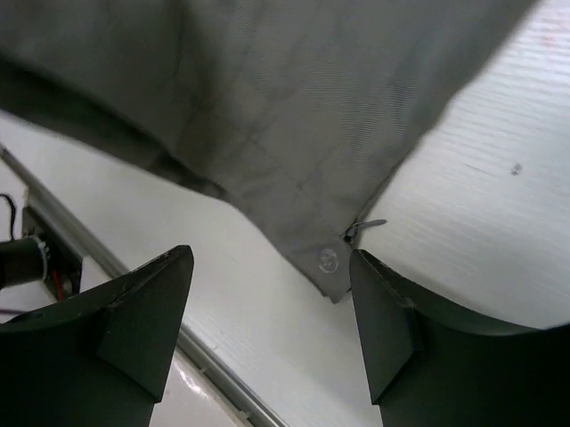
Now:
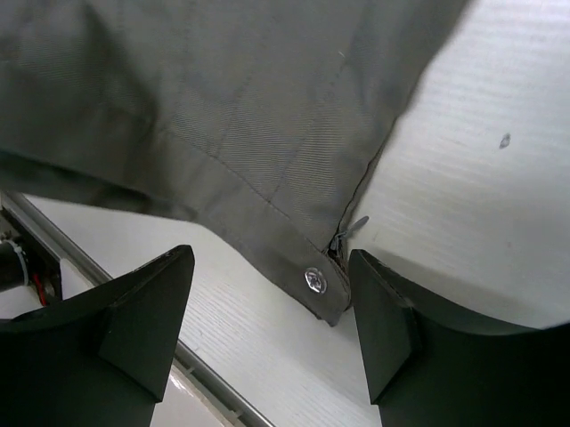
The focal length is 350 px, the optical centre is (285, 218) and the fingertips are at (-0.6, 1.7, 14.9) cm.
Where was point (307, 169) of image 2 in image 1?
[339, 164]
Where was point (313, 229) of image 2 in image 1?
[335, 216]
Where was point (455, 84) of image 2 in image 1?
[477, 117]
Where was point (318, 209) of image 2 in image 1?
[342, 199]
